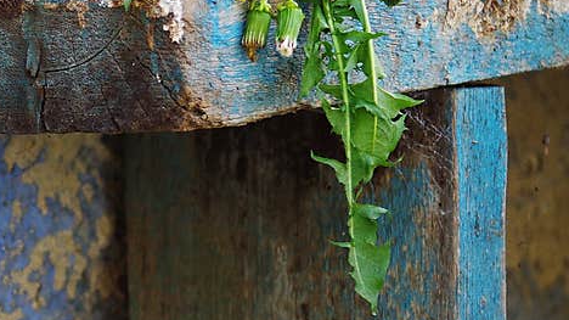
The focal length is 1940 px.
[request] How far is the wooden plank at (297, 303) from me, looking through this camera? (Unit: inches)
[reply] 59
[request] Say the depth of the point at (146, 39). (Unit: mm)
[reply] 1166
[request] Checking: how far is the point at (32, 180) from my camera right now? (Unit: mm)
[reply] 1537
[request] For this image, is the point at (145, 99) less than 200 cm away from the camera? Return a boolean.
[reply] true
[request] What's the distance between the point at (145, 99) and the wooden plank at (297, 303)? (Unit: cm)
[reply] 37
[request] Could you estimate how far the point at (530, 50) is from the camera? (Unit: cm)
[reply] 138
